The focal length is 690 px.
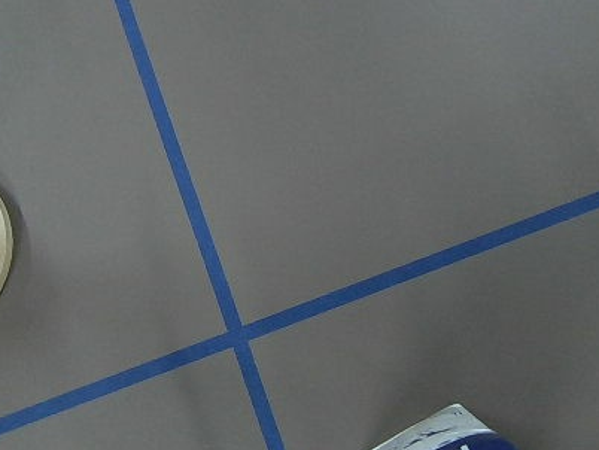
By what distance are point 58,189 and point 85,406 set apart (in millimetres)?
141

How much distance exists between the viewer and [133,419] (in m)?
0.435

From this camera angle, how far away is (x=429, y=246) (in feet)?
1.444

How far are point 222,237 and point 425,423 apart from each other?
0.555 ft

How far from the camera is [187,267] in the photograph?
44.9 cm

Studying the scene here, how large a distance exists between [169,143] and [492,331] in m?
0.241

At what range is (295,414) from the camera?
0.429m

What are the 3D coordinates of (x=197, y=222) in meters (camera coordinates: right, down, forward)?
(-0.066, -0.002, 0.453)

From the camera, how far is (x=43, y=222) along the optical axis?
1.509ft

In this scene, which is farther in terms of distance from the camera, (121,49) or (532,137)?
(121,49)

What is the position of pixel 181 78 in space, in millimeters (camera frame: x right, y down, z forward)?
(-80, -100, 470)

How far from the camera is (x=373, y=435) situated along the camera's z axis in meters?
0.424

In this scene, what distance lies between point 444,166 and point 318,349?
0.469ft

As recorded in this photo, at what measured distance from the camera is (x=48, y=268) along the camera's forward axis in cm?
45.4

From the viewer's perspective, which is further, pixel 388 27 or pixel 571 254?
pixel 388 27

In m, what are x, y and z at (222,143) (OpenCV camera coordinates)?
(-0.051, -0.054, 0.460)

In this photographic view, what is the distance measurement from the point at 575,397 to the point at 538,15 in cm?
24.8

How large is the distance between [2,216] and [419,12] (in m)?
0.307

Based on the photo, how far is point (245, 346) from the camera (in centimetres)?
43.8

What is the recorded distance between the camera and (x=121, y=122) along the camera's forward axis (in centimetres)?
46.8

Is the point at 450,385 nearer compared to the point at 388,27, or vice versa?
the point at 450,385
